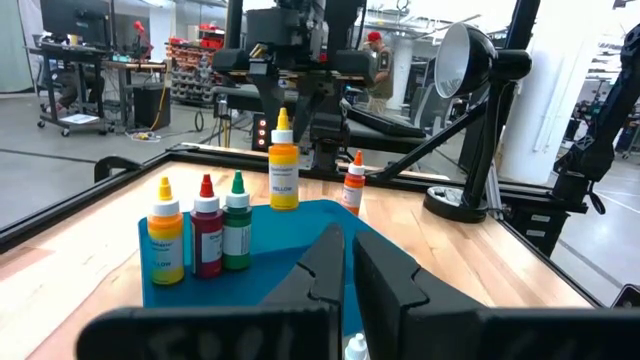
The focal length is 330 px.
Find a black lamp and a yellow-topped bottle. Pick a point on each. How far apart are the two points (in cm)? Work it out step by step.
Black lamp: at (472, 64), depth ≈ 59.2 cm
Yellow-topped bottle: at (283, 150), depth ≈ 37.9 cm
Offset across the image ≈ 36.9 cm
Depth offset = 59.2 - 37.9 = 21.3 cm
Distance = sqrt(offset across the image^2 + depth offset^2) = sqrt(36.9^2 + 21.3^2) = 42.6 cm
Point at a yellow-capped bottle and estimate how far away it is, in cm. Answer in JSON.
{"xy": [163, 220], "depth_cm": 34.1}
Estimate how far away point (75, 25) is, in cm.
335.1
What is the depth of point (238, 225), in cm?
40.2
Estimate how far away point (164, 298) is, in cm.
35.1
